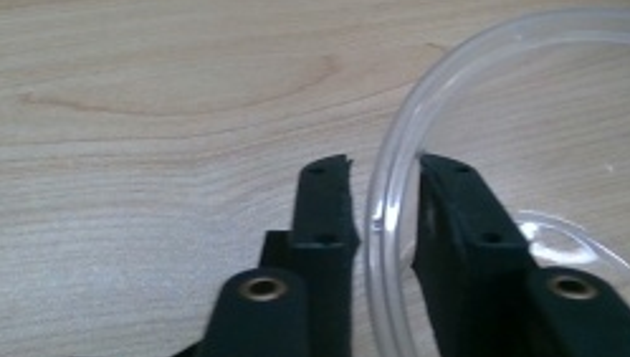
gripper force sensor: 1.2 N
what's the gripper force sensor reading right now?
the gripper force sensor is reading 1.2 N.
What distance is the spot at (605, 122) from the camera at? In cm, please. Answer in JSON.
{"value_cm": 19.0}
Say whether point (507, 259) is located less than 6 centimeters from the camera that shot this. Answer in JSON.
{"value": false}
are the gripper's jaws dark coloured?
yes, they're dark
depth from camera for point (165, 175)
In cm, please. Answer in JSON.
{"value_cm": 16.0}
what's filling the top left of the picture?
a light wood-look surface
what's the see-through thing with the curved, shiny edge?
it looks like a clear, round dish or container.
